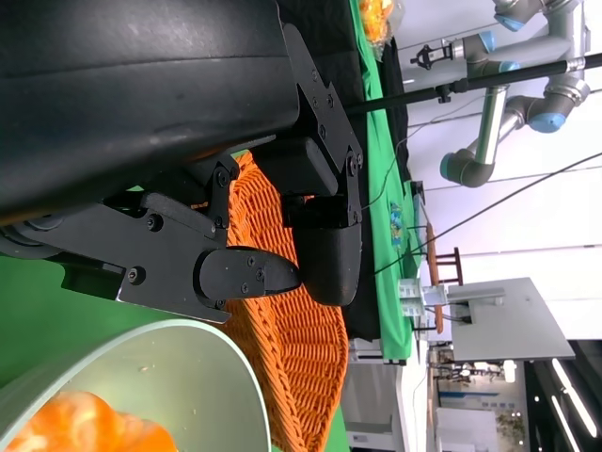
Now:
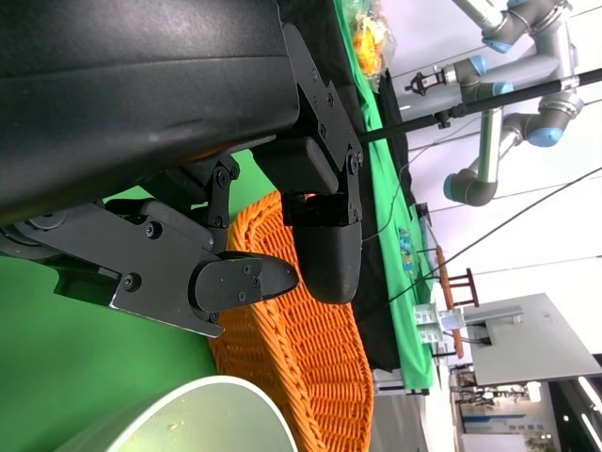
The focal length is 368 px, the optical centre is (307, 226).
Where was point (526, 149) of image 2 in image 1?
[526, 133]
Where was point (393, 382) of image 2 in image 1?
[372, 352]
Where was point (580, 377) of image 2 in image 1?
[554, 359]
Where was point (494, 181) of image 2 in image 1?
[491, 163]
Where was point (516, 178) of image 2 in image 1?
[513, 162]
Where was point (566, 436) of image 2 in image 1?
[535, 415]
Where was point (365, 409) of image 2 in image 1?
[338, 369]
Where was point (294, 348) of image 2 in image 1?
[274, 308]
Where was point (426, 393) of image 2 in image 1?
[403, 363]
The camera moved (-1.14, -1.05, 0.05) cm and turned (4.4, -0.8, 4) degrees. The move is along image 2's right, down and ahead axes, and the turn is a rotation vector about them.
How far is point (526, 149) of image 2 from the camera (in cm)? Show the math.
Match in image 1: (526, 133)
Lens distortion: small
With the camera's turn undone = (526, 133) rotated by (-4.4, 0.8, -4) degrees = (523, 147)
Shift in x = 523 - 526 = -3 px, too small to triangulate
Estimated depth ~ 173.1 cm
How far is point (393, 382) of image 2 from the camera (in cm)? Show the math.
Match in image 1: (372, 352)
Lens distortion: small
With the camera's turn undone = (372, 352) rotated by (-4.4, 0.8, -4) degrees = (389, 380)
Shift in x = 389 - 393 = -4 px, too small to triangulate
Estimated depth ~ 99.9 cm
